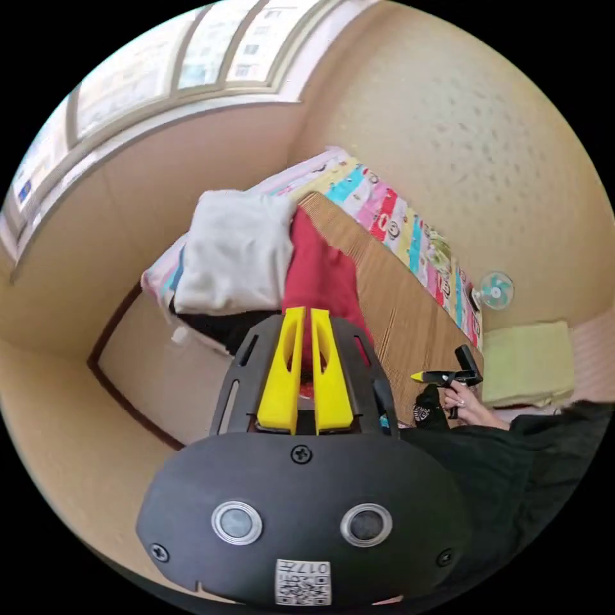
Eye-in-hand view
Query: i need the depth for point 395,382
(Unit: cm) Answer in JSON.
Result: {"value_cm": 71.1}
